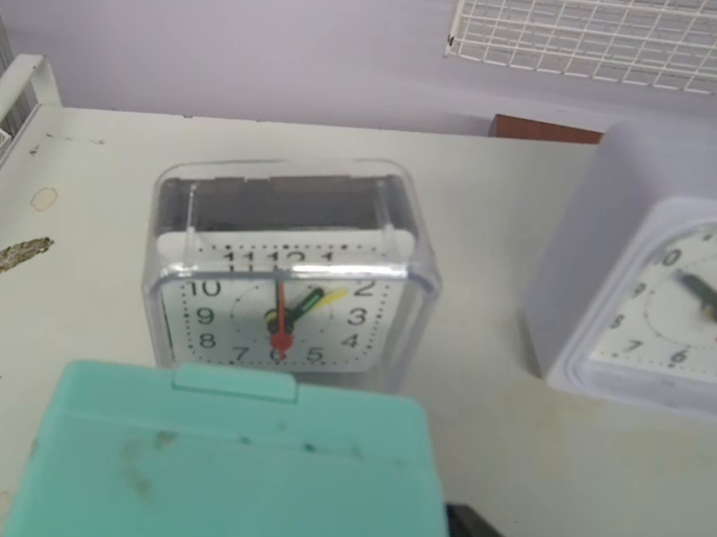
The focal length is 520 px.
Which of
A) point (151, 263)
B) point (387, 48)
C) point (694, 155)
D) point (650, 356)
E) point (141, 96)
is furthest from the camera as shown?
point (141, 96)

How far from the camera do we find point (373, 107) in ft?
1.724

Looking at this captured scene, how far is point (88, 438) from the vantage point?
0.069 metres

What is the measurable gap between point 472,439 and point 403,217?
0.065m

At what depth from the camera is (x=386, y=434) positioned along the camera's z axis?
8.0 cm

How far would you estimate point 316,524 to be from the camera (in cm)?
6.9

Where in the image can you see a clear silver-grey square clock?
[287, 287]

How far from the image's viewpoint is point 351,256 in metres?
0.112

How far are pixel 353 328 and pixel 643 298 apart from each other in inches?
2.64

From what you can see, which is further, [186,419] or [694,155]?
[694,155]

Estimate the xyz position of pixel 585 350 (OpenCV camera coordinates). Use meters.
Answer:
(0.052, 0.018, 0.152)

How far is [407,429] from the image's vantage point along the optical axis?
82 millimetres

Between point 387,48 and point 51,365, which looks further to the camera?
point 387,48

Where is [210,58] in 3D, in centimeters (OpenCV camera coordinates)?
(-15.1, -20.2, 50.8)

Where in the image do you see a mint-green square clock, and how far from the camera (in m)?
[232, 510], 0.068 m

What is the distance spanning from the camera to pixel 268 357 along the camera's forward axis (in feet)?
0.434

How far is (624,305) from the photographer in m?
0.148

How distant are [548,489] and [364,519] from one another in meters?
0.089

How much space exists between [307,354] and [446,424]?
4.2 centimetres
